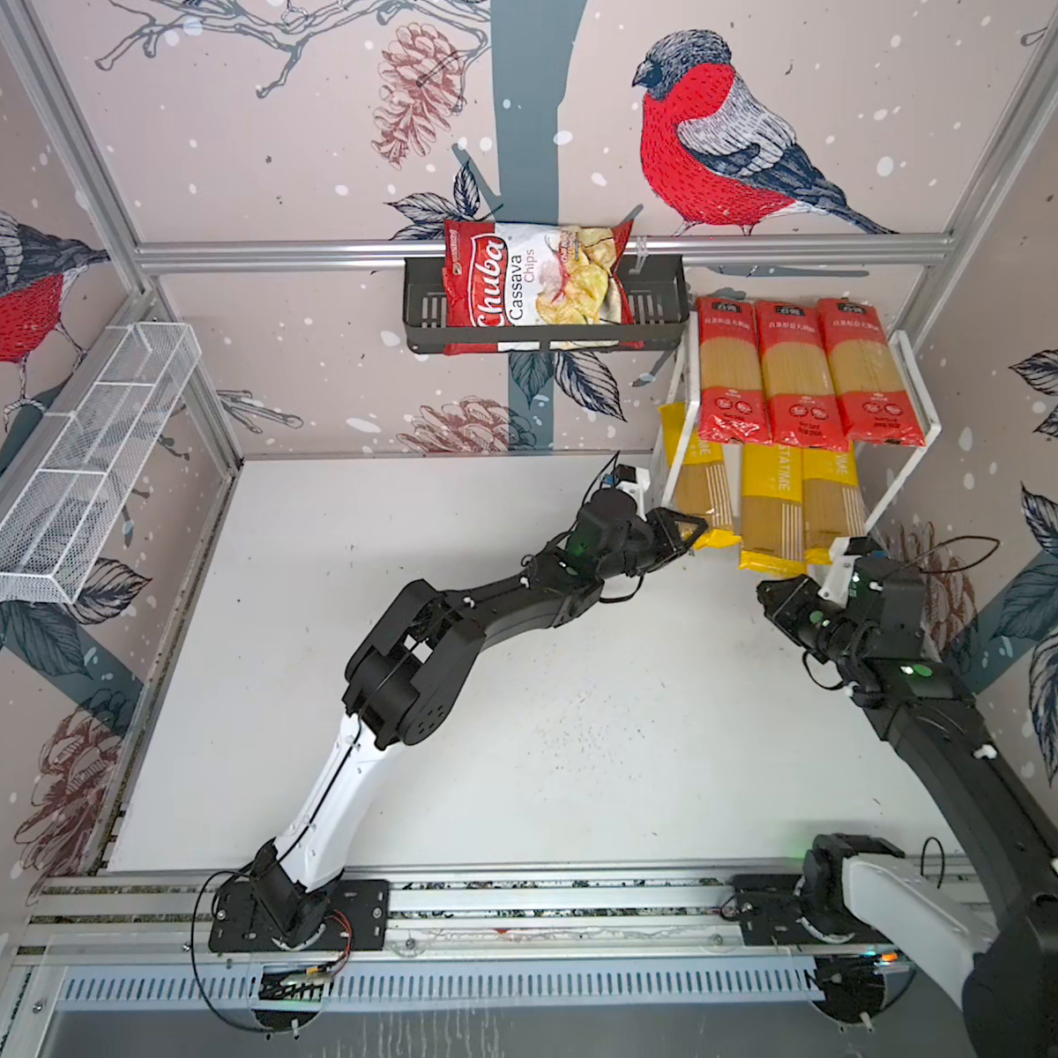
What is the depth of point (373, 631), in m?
0.603
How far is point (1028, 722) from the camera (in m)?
0.835
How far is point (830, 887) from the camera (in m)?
0.661
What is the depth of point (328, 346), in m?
1.102
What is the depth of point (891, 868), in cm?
61.3
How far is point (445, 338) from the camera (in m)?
0.931
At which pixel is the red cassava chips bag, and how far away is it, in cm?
(560, 274), 88.8 cm
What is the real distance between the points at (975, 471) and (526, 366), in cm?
70.4
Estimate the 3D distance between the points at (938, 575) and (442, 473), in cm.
86.0
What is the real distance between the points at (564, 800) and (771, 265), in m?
0.849
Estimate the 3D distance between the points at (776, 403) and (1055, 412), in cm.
32.8
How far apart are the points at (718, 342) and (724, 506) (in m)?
0.225
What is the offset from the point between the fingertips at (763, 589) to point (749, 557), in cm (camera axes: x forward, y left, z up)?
1.6, 1.2, 4.0
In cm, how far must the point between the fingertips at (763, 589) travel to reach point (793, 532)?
10.4
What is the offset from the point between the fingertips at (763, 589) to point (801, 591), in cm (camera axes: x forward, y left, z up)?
-10.9, 0.1, 1.2
